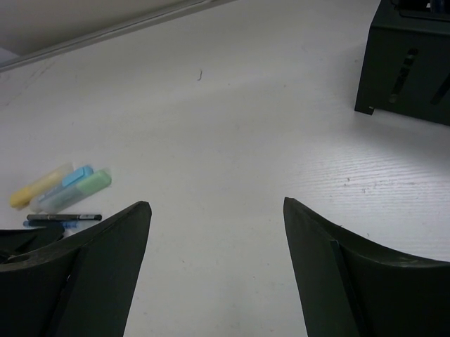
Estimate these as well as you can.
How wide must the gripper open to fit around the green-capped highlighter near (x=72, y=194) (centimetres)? 2.5
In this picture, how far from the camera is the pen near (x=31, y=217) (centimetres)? 42.1
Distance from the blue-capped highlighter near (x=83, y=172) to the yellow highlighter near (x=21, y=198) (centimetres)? 12.2
